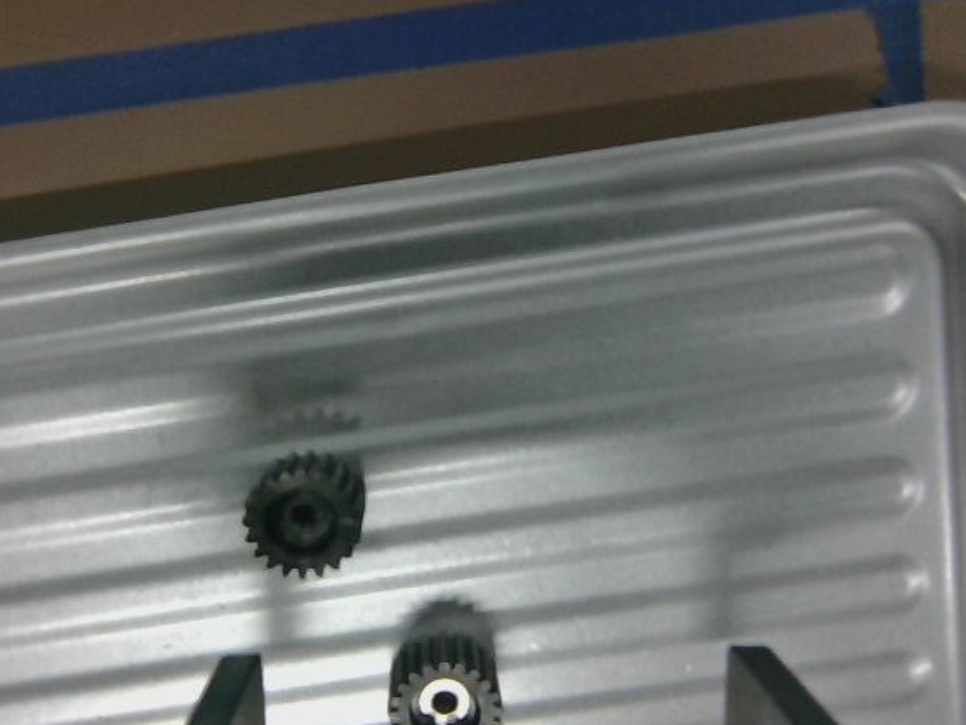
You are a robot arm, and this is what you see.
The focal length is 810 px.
Operator: Is the bearing gear located at (445, 705) left or right of the gripper, and by how much, in millimetres? Use signs: + is right.
Robot: -9
Operator: Is the ribbed metal tray located at (654, 313) left or right of the gripper, and by how much, in millimetres? Use signs: + is right.
Robot: 29
Operator: Is the dark-bored gear located at (303, 513) left or right of the gripper, and by how much, in millimetres? Use signs: + is right.
Robot: -35
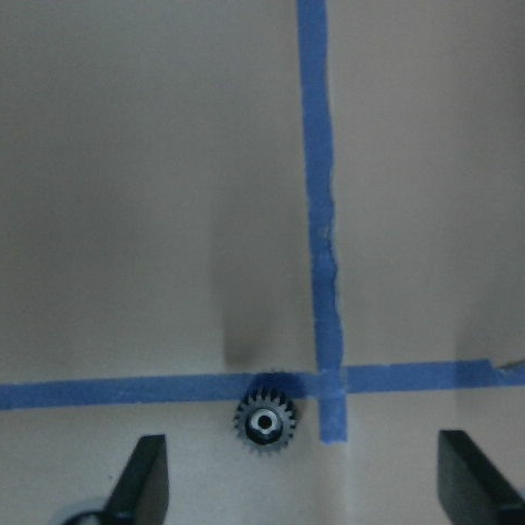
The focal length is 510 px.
Operator: Is the small black toothed gear located at (266, 420) left or right of the gripper, and by how much, in millimetres? Positive means right.
Robot: -10
